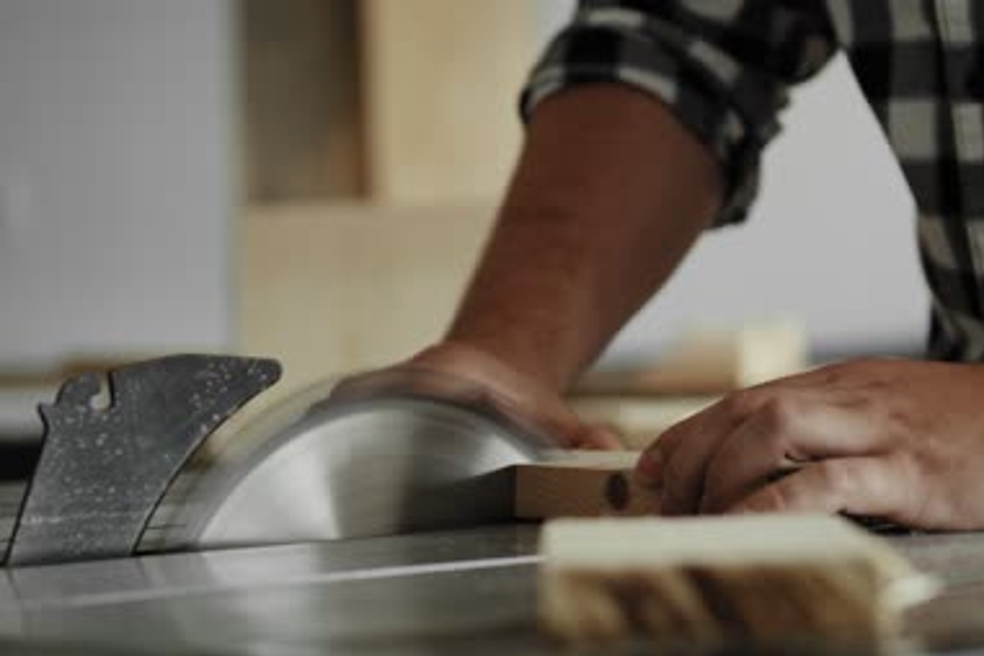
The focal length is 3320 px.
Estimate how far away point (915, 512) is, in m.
1.129
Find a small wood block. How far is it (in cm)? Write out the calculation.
Pixel: (727, 582)
Endpoints: (546, 577), (933, 587)
Span in pixels = sqrt((933 - 546)^2 + (587 - 577)^2) = 387 px
True span: about 10.5 cm
Distance from the camera = focal length * true span / span in pixels = 3320 * 10.5 / 387 = 90.1 cm
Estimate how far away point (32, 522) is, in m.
1.137
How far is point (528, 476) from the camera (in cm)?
122.9
